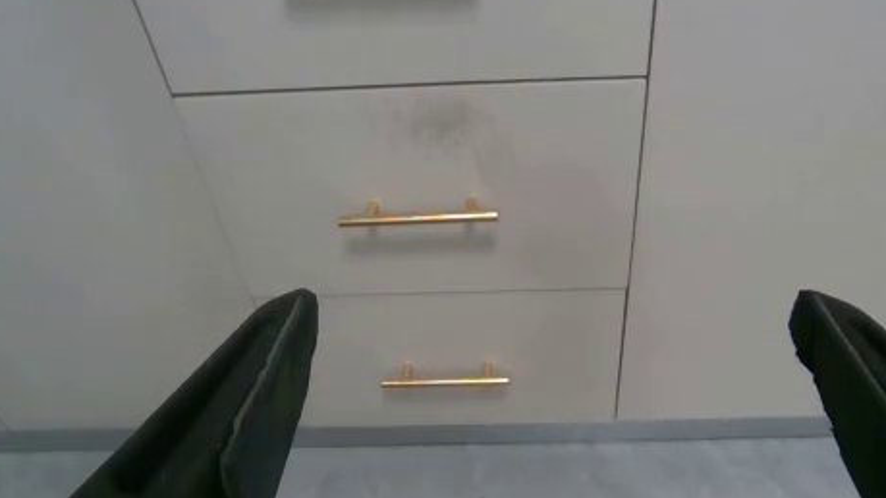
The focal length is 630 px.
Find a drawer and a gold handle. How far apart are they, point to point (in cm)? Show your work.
Drawer: at (526, 147), depth ≈ 57.9 cm
Gold handle: at (483, 381), depth ≈ 77.3 cm
Difference across the image ≈ 23.8 cm
Depth difference = 77.3 - 57.9 = 19.4 cm
Distance = sqrt(difference across the image^2 + depth difference^2) = sqrt(23.8^2 + 19.4^2) = 30.7 cm
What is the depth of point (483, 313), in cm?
71.5
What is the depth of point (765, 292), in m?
0.707
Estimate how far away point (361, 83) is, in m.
0.539
